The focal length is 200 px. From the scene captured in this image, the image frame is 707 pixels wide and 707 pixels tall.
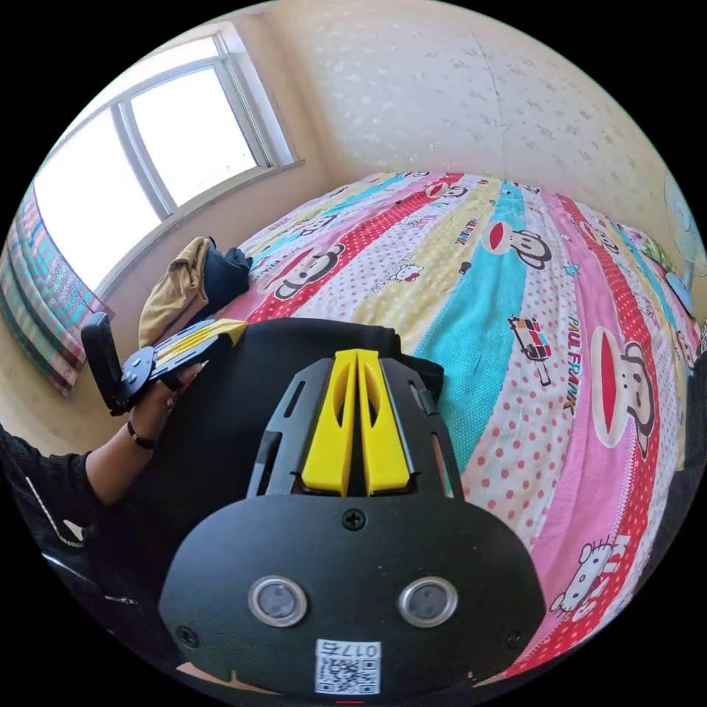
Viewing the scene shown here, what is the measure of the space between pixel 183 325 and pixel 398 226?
0.64 meters

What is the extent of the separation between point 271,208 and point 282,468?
1.72m

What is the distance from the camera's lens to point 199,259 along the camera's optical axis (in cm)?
43.1

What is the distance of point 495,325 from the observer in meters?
0.25

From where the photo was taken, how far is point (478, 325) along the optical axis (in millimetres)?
256

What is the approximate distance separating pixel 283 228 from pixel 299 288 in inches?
23.51

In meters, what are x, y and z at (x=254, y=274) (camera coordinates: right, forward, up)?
(-0.295, 0.546, 0.259)

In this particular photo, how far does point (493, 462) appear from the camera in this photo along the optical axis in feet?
0.53

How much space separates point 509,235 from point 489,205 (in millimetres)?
289

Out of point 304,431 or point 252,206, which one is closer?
point 304,431

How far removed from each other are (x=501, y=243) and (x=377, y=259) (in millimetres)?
303

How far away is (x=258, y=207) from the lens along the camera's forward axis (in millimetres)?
1128

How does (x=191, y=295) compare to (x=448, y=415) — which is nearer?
(x=448, y=415)

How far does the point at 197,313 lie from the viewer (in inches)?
17.19

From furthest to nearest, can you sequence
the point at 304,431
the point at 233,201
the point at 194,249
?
the point at 233,201, the point at 194,249, the point at 304,431

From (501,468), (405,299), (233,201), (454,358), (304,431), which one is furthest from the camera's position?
(233,201)

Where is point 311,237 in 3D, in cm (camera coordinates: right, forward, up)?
(-13.7, 61.4, 41.4)

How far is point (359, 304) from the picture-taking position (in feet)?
1.11

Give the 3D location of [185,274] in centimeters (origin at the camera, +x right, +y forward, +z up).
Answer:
(-41.3, 38.4, 21.3)

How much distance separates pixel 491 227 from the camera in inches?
15.96

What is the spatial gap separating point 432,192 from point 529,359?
0.87 m

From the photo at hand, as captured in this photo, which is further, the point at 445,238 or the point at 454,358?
the point at 445,238

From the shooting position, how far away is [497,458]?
162mm
